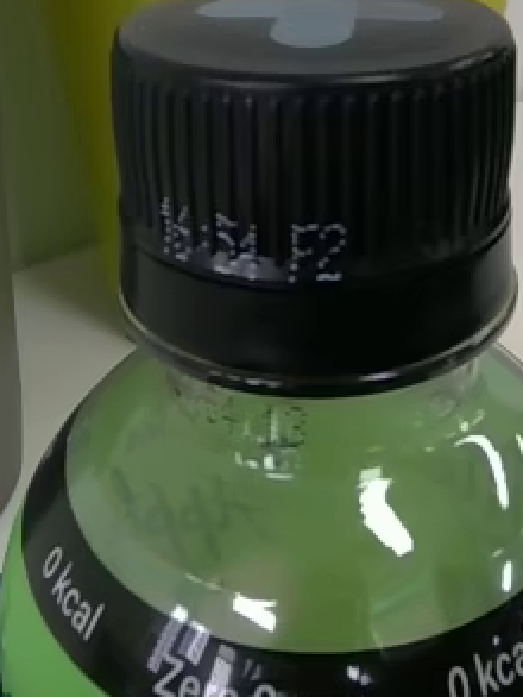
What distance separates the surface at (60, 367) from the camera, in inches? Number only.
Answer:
15.5
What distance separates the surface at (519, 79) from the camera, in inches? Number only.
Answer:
24.9
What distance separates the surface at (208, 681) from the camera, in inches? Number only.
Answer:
3.0
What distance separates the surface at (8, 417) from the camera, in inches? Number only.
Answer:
12.6
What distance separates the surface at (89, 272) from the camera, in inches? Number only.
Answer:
18.2
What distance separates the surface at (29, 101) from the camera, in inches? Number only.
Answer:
16.6
